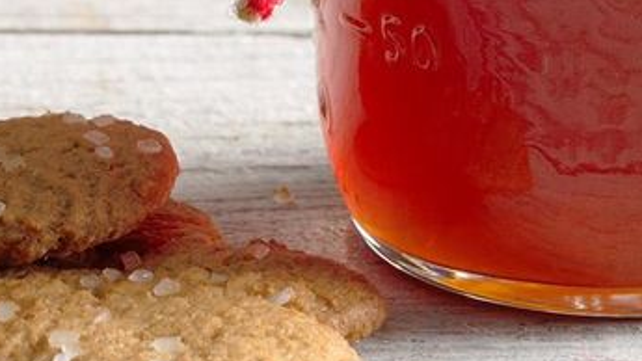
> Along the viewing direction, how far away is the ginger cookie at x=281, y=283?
About 40.1 centimetres.
